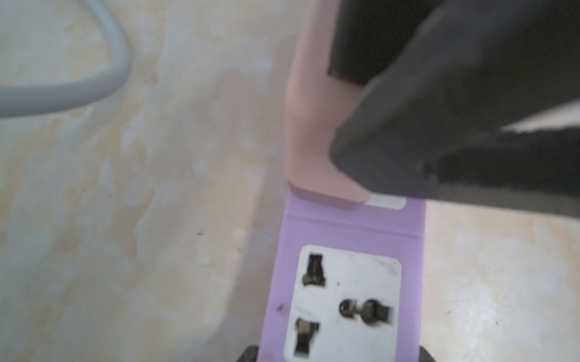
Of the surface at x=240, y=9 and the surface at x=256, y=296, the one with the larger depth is the surface at x=240, y=9.
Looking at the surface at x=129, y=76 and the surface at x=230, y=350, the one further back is the surface at x=129, y=76.
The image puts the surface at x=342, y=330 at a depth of 6.9 cm.
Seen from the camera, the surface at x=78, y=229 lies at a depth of 11.6 cm.
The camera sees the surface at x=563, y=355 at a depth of 8.6 cm.
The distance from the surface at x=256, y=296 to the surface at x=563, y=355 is 12.5 cm.
